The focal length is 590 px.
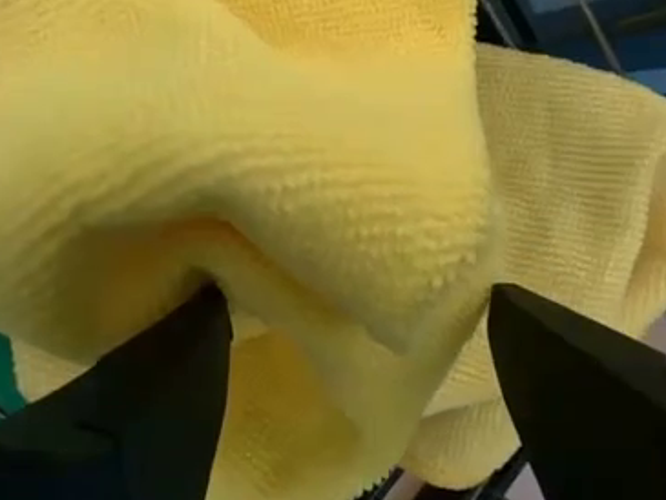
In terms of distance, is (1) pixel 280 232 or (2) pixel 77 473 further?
(1) pixel 280 232

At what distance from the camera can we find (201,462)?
0.087 meters

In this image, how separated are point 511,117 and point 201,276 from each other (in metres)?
0.105

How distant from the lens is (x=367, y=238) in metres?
0.086

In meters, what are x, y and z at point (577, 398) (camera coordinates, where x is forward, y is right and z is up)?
(0.081, 0.032, -0.019)

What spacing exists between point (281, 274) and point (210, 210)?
0.017m

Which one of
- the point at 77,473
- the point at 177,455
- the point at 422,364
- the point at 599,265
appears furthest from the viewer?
the point at 599,265

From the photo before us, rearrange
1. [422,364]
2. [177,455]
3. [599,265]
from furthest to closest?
[599,265]
[422,364]
[177,455]

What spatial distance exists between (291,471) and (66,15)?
0.296ft

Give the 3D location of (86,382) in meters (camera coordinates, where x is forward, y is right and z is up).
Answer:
(0.069, -0.029, -0.015)

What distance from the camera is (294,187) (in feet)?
0.271

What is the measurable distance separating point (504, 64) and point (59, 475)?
0.153m

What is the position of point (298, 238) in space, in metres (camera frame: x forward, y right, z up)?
(0.085, -0.005, 0.002)

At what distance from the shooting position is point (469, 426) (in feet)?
0.496

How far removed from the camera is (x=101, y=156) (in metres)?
0.078

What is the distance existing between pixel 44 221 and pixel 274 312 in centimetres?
3.9

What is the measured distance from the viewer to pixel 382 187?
0.087m

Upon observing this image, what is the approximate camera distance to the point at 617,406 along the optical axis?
2.86 inches

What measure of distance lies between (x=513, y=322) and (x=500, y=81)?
0.298 ft

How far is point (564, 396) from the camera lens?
83 mm

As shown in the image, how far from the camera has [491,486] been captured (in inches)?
10.92

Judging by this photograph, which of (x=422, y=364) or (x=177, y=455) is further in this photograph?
(x=422, y=364)

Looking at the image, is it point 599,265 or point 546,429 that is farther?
point 599,265
